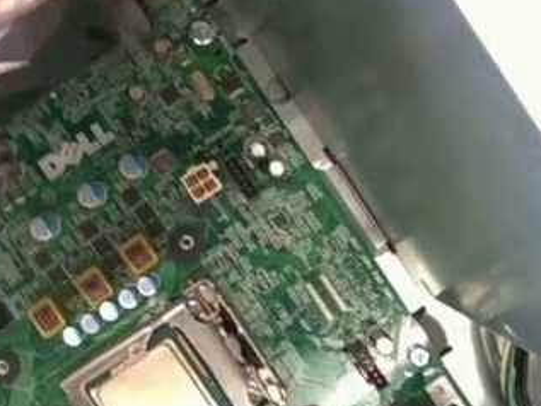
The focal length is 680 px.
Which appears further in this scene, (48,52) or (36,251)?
(36,251)

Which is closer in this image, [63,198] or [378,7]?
[378,7]

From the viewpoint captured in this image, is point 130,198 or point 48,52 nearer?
point 48,52

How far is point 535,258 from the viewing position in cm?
12.3

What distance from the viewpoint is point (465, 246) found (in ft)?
0.53

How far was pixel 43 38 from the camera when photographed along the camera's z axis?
6.25 inches

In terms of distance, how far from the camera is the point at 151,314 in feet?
0.75

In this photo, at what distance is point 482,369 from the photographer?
0.823 ft

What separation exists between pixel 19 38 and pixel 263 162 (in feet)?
0.31

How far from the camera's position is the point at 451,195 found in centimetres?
14.5

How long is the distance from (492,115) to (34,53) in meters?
0.11

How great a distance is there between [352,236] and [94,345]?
0.10 metres

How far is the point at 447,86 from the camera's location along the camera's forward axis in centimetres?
11.0

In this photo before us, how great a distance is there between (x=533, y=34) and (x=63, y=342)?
0.610ft

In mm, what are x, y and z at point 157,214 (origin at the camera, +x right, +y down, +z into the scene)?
(-38, 4, 229)

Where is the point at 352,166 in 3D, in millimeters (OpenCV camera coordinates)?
(26, -12, 220)

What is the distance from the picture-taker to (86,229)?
0.741 ft

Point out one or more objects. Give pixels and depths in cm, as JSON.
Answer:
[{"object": "green motherboard", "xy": [21, 258], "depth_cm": 22.5}, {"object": "cpu", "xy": [159, 400], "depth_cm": 22.5}]
